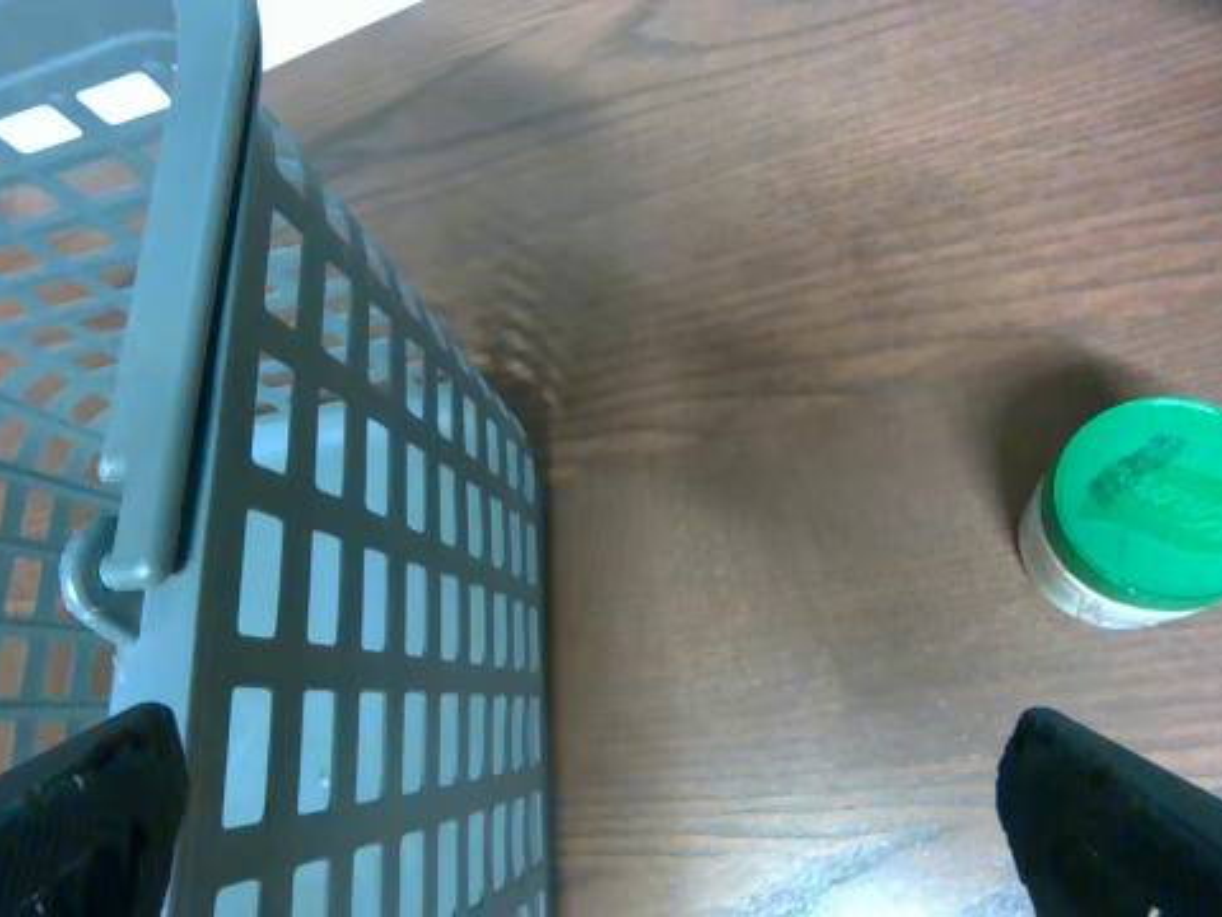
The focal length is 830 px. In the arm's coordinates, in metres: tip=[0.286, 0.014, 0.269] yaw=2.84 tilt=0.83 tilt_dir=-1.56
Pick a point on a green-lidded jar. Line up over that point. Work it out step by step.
Green-lidded jar: at (1157, 531)
Going straight down, the gripper lands at: (800, 739)
Offset right in the image ≈ 0.118 m
Offset up in the image ≈ 0.061 m
Image right, in the arm's axes = (cos(yaw), sin(yaw)) = (cos(2.84), sin(2.84)) = (-0.955, 0.297)
Image up, in the arm's axes = (-sin(yaw), cos(yaw)) = (-0.297, -0.955)
Move = offset right × image right + offset up × image up = 0.118 × (-0.955, 0.297) + 0.061 × (-0.297, -0.955) = (-0.131, -0.023) m
Target = tip + move = (0.286, 0.014) + (-0.131, -0.023) = (0.155, -0.009) m
Length of the move = √((-0.131)² + (-0.023)²) = 0.133 m
Already lined up (within 0.02 m)? 0.133 ≥ 0.02, so no
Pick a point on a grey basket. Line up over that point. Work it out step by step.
Grey basket: at (148, 263)
Going straight down, the gripper lands at: (800, 739)
Offset right in the image ≈ -0.079 m
Offset up in the image ≈ 0.078 m
Image right, in the arm's axes = (cos(yaw), sin(yaw)) = (cos(2.84), sin(2.84)) = (-0.955, 0.297)
Image up, in the arm's axes = (-sin(yaw), cos(yaw)) = (-0.297, -0.955)
Move = offset right × image right + offset up × image up = -0.079 × (-0.955, 0.297) + 0.078 × (-0.297, -0.955) = (0.052, -0.098) m
Target = tip + move = (0.286, 0.014) + (0.052, -0.098) = (0.338, -0.084) m
Length of the move = √(0.052² + (-0.098)²) = 0.111 m
Already lined up (within 0.02 m)? 0.111 ≥ 0.02, so no
